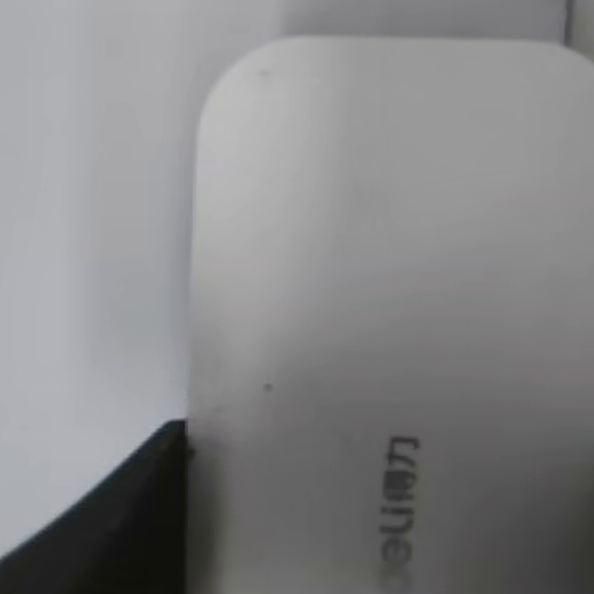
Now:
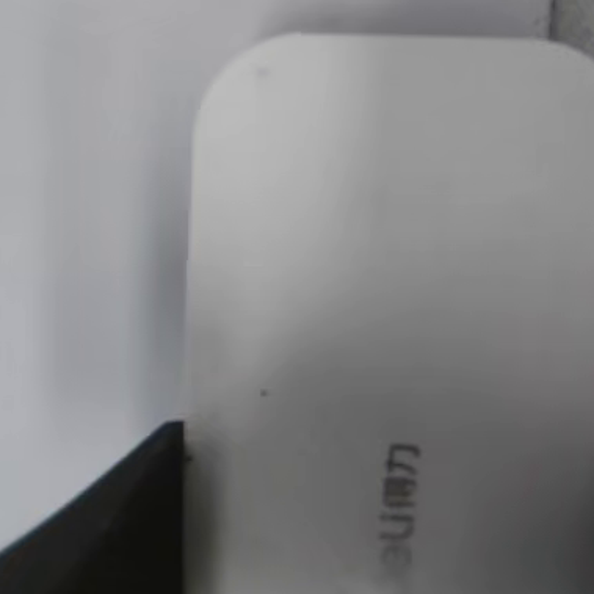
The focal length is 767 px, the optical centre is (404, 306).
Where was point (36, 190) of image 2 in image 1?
[94, 218]
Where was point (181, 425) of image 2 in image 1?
on the gripper
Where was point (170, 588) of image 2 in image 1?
on the gripper
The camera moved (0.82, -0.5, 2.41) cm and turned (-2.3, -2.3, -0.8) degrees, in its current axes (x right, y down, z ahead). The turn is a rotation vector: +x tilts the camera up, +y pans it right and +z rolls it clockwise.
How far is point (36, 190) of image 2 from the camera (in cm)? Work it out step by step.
In image 1: (94, 218)
Lens distortion: small
With the camera's turn undone = (94, 218) rotated by (2.3, 2.3, 0.8) degrees = (129, 184)
Disparity in x = 129 - 36 = 93 px
Pixels from centre = 129 - 404 = -275 px
Depth = (focal length * move right - pixels from centre * move ahead) / disparity = (767 * 0.82 - (-275) * 2.41) / 93 = (628.94 - (-662.75)) / 93 = 1291.69 / 93 = 13.9 cm
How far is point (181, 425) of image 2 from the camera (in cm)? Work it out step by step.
In image 1: it moves with the camera, so can't triangulate
Depth by eye ≈ 11.3 cm
